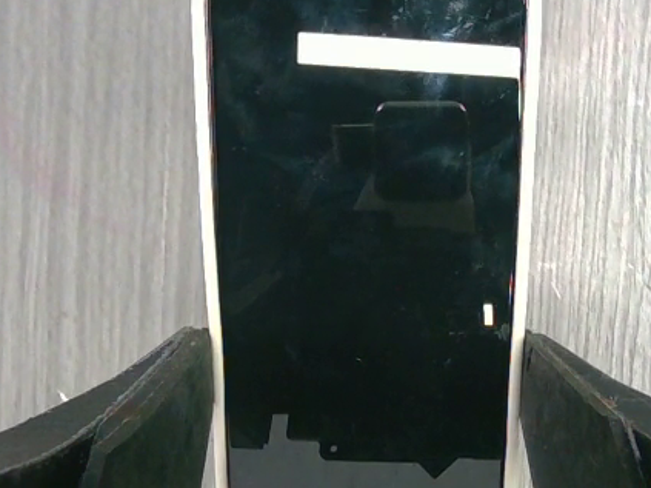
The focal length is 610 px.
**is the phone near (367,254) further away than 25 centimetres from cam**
No

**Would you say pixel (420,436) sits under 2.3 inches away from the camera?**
No

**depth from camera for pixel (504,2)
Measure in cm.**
About 12 centimetres

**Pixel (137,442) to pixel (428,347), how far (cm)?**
About 7 centimetres

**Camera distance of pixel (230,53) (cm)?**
About 13 centimetres

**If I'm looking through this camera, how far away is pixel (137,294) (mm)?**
About 291 millimetres

